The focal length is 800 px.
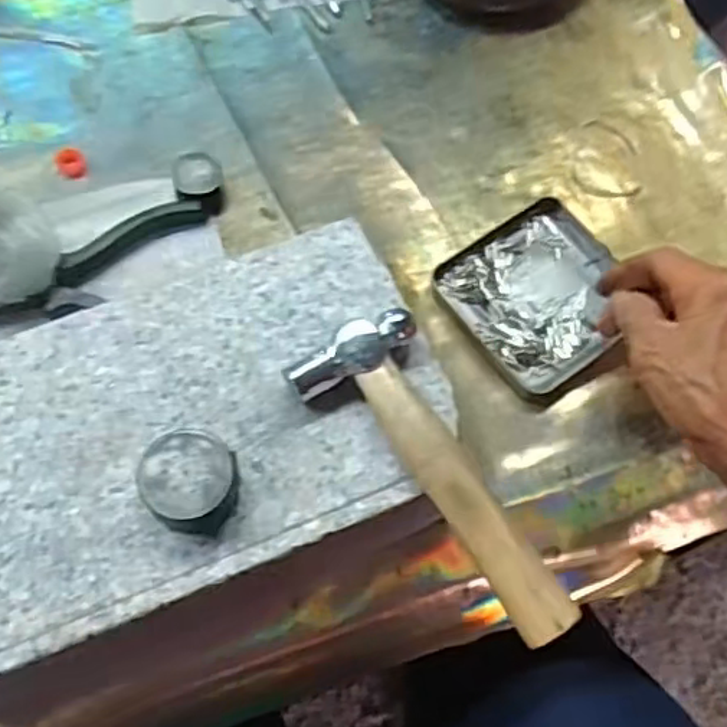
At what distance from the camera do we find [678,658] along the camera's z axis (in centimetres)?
90.6

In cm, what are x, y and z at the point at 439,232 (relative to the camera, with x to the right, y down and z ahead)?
(4.6, -7.8, 48.7)

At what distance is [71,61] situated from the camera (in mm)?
538

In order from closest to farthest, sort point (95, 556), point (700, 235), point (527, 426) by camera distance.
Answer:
point (95, 556)
point (527, 426)
point (700, 235)

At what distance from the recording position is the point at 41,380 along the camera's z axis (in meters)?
0.350

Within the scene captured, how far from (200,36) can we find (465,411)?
1.041 feet

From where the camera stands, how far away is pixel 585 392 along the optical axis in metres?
0.443

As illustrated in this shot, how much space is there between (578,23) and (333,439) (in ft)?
1.265

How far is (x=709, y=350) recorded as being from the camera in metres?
0.357

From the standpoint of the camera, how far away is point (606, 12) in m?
0.571

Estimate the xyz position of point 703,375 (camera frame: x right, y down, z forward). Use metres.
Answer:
(0.148, 0.005, 0.352)

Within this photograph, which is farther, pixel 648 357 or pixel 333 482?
pixel 648 357

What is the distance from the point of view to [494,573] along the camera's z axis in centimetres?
31.0

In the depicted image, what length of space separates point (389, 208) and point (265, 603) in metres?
0.245

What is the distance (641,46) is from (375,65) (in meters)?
0.181

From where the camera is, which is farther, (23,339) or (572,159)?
(572,159)

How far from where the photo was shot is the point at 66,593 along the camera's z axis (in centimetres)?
31.2

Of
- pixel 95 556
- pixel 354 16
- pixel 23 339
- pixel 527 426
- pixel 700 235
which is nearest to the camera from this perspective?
pixel 95 556

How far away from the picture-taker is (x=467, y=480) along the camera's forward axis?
1.056 ft

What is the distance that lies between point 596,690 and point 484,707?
0.204 ft

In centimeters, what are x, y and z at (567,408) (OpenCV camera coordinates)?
(11.1, 2.4, 43.7)

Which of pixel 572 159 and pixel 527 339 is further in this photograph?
pixel 572 159

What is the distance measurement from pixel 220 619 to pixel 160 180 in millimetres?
268
